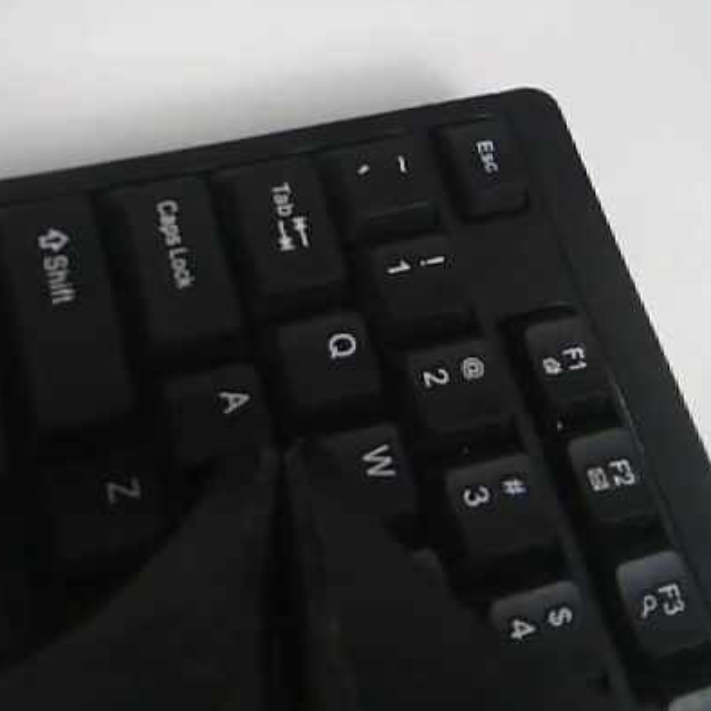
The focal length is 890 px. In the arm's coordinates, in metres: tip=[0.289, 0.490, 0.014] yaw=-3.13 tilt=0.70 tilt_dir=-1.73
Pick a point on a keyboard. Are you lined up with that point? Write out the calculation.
Keyboard: at (13, 367)
Going straight down, the gripper lands at: (247, 565)
Gap right in the image: about -0.039 m
Gap up in the image: about 0.027 m
Image right, in the arm's axes = (cos(yaw), sin(yaw)) = (cos(-3.13), sin(-3.13)) = (-1.000, -0.012)
Image up, in the arm's axes = (-sin(yaw), cos(yaw)) = (0.012, -1.000)
Move = gap right * image right + gap up * image up = -0.039 * (-1.000, -0.012) + 0.027 * (0.012, -1.000) = (0.039, -0.027) m
Goal = tip + move = (0.289, 0.490) + (0.039, -0.027) = (0.328, 0.463) m
Distance to move = sqrt(0.039^2 + (-0.027)^2) = 0.047 m
Lined up (within 0.02 m)? 0.047 >= 0.02, so no
